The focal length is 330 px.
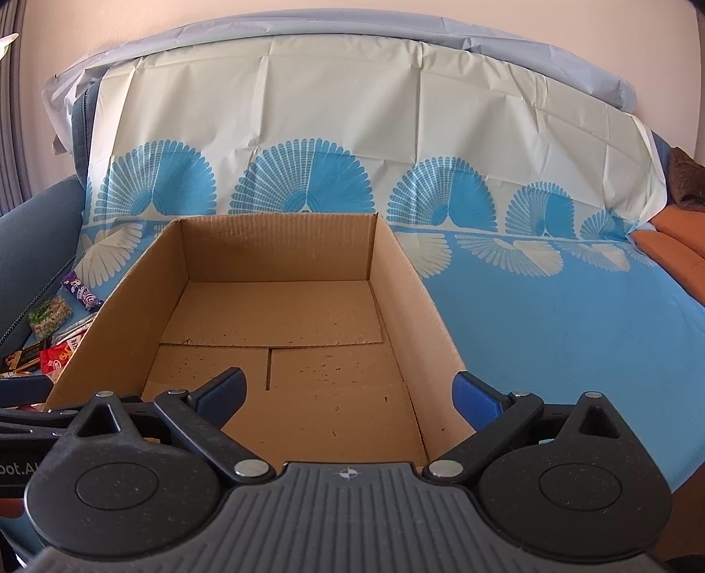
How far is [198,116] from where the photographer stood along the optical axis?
0.529 m

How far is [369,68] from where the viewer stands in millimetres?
562

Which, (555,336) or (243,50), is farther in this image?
(243,50)

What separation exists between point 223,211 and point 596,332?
0.688 m

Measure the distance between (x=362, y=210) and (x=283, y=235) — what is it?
0.842ft

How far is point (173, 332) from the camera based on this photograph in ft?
1.176

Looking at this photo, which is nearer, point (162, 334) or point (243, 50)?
point (162, 334)

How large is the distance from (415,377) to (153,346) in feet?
0.933

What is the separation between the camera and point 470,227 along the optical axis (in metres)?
0.689

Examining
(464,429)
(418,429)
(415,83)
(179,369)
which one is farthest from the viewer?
(415,83)

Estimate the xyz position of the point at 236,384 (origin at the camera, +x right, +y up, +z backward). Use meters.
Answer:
(-0.043, -0.034, -0.118)

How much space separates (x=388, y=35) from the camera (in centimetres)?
55.5

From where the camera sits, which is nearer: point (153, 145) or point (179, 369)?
point (179, 369)

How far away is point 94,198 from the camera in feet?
1.619

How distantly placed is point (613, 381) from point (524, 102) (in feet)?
2.142

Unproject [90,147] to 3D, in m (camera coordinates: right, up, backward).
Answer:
(-0.577, 0.330, -0.509)

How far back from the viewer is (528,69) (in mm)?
604

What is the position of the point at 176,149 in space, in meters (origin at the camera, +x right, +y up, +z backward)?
(-0.334, 0.284, -0.530)

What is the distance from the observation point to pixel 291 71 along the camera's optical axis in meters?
0.541

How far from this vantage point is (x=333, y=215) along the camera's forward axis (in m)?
0.413

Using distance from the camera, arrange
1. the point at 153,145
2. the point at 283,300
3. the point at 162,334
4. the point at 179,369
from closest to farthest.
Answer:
1. the point at 179,369
2. the point at 162,334
3. the point at 283,300
4. the point at 153,145

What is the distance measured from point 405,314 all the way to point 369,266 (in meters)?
0.160

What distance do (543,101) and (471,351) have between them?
27.53 inches
